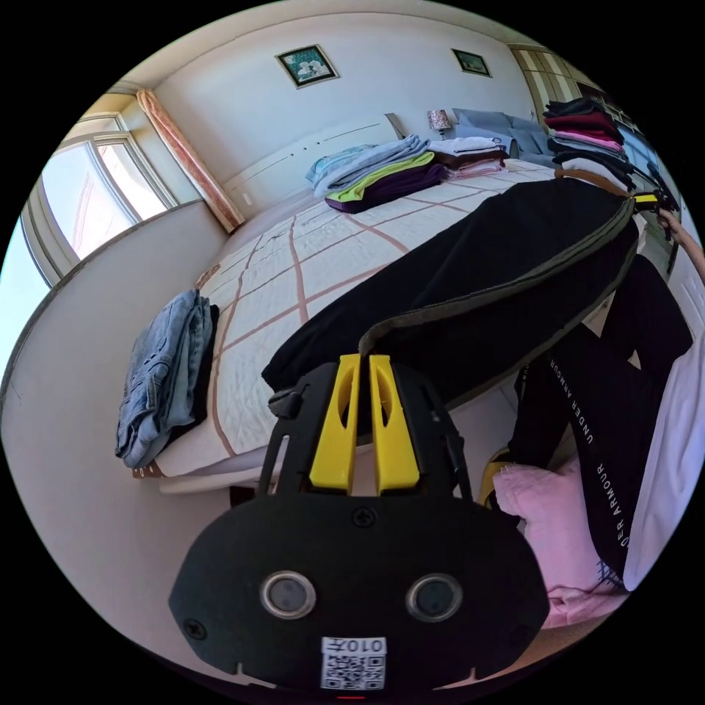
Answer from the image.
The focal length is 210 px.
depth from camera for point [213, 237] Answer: 1743 mm
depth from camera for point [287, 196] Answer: 2252 mm
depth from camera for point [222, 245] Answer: 1877 mm
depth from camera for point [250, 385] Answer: 364 mm
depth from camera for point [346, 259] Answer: 484 mm
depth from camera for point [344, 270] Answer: 451 mm
